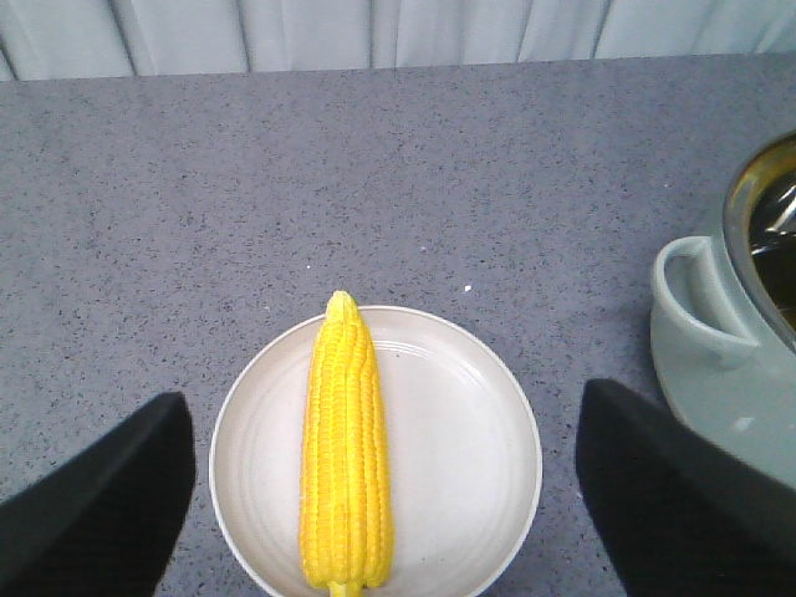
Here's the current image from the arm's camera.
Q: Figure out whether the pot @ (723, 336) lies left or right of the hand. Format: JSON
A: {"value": "right"}
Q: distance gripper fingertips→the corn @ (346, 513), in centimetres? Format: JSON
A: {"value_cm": 22.2}
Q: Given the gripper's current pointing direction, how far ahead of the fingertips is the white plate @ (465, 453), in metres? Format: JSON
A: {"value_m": 0.216}
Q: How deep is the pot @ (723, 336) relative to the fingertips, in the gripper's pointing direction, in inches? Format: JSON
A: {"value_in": 6.7}
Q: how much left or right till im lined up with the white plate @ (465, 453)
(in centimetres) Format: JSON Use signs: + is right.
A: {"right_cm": 5.5}
